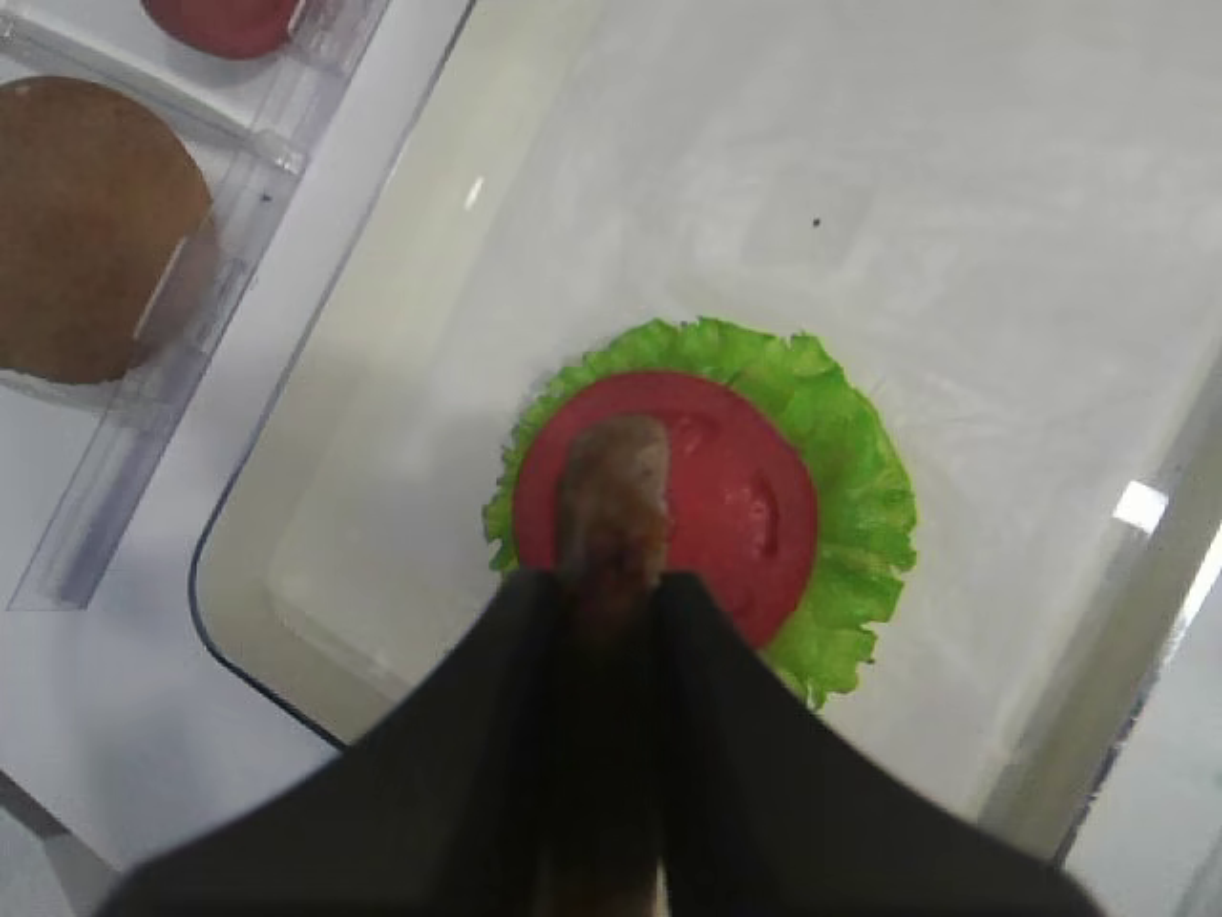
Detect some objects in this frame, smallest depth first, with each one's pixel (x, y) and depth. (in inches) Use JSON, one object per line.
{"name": "green lettuce leaf", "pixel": [865, 499], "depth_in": 9.6}
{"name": "red tomato slice", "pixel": [743, 503], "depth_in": 9.7}
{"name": "white tray", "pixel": [1003, 222], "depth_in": 10.3}
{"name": "brown burger patty", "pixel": [98, 193], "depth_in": 11.4}
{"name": "clear plastic container", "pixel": [252, 128], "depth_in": 13.6}

